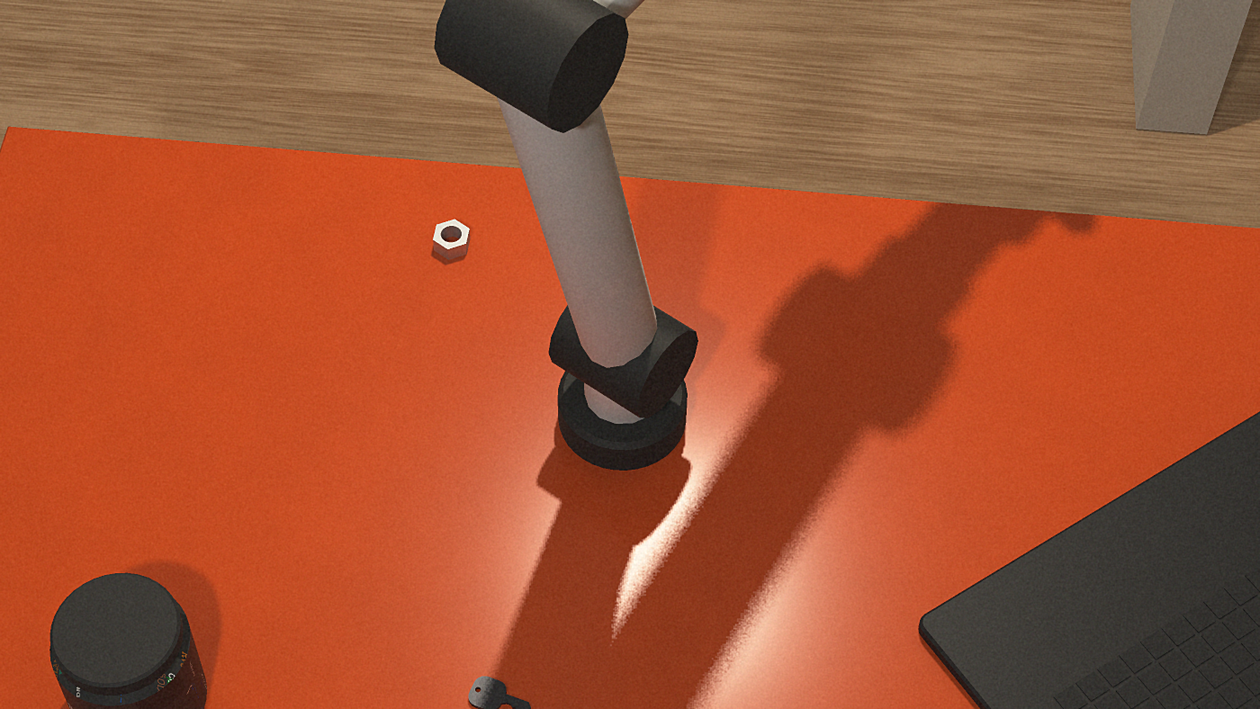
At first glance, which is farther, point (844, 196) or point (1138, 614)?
point (844, 196)

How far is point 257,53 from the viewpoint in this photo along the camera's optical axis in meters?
2.840

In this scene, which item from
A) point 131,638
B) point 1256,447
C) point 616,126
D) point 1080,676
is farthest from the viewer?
point 616,126

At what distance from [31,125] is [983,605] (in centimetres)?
163.2

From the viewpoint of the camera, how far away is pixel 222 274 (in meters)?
1.712

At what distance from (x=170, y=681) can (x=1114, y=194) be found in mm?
1622

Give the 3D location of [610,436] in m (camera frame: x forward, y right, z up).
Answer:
(1.590, -0.014, -0.058)

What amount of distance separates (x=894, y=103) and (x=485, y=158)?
20.27 inches

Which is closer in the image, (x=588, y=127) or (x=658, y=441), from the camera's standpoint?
(x=588, y=127)

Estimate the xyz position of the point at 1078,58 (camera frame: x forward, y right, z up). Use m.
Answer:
(2.855, 0.570, 0.376)

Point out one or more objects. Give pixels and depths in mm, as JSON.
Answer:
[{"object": "nut", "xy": [449, 231], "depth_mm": 1730}]

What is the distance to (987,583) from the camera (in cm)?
155.2

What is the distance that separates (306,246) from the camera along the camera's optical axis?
172.8 centimetres

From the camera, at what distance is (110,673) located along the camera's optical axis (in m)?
1.403

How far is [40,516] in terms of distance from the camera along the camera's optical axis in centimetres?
158.7

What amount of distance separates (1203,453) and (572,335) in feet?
1.526

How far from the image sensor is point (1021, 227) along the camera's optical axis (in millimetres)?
1749

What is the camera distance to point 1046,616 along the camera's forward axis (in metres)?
1.537
